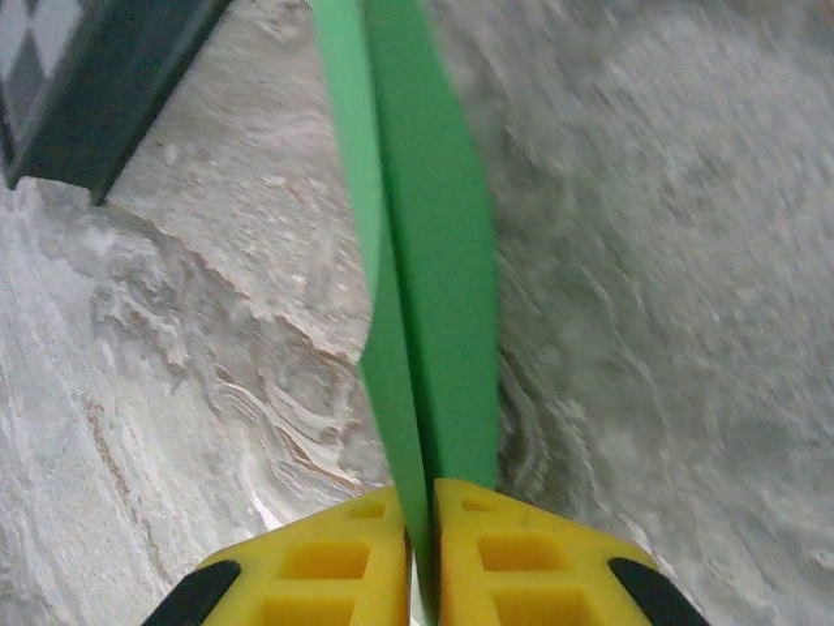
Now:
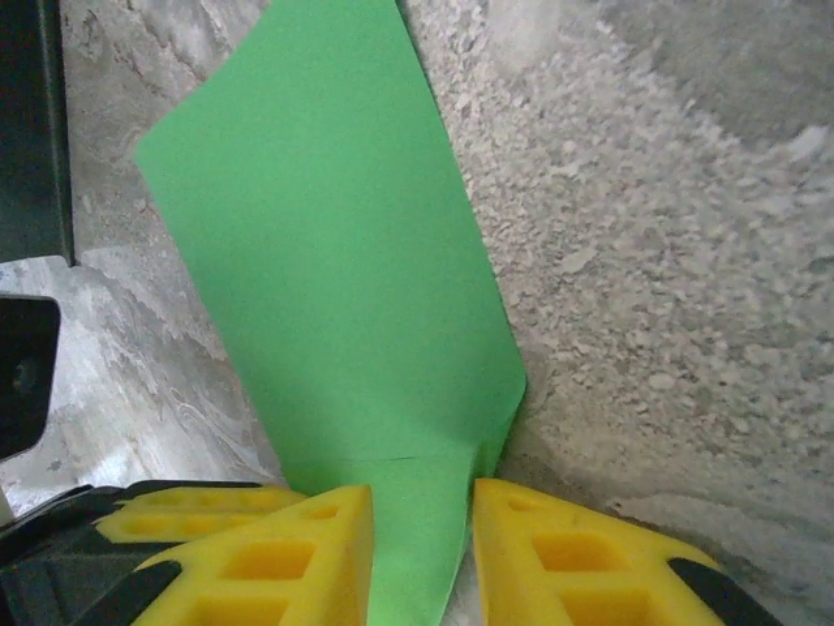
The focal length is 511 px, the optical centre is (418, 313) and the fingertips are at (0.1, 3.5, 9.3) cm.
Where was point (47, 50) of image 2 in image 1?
[207, 8]
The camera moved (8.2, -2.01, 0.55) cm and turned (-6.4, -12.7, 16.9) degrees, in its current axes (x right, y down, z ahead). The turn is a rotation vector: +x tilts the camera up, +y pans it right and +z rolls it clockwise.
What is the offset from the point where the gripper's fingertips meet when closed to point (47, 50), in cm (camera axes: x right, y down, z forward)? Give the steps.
Match in image 1: (207, 8)
Lens distortion: small
Without the rotation = (207, 8) rotated by (6.4, 12.7, -16.9) degrees = (235, 15)
Shift in x = 235 - 47 = 188 px
Pixels from centre = 235 - 418 = -183 px
Depth = (focal length × move right - pixels from centre × move ahead) / shift = (511 × 8.2 - (-183) × 0.55) / 188 = (4190.2 - (-100.65)) / 188 = 4290.85 / 188 = 22.8 cm
Right of the camera ≈ -16.8 cm
Down from the camera ≈ -11.9 cm
Offset = (right, down, depth) - fingertips = (-16.8, -11.9, 22.8) - (0.1, 3.5, 9.3) = (-16.9, -15.4, 13.5) cm
Between the fingers? no
